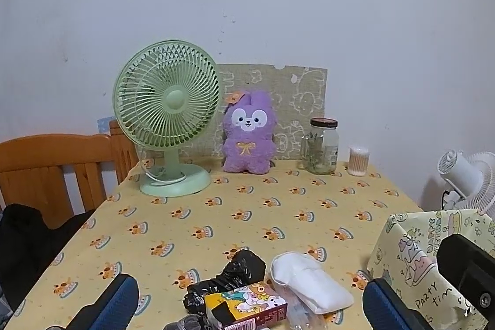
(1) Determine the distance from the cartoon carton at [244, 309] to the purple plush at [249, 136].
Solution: The Euclidean distance from the cartoon carton to the purple plush measures 19.2 inches.
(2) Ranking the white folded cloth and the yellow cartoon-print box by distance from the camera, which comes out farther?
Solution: Given the white folded cloth and the yellow cartoon-print box, the farther one from the lens is the white folded cloth.
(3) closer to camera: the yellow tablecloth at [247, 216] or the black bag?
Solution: Of the yellow tablecloth and the black bag, nearest the camera position is the black bag.
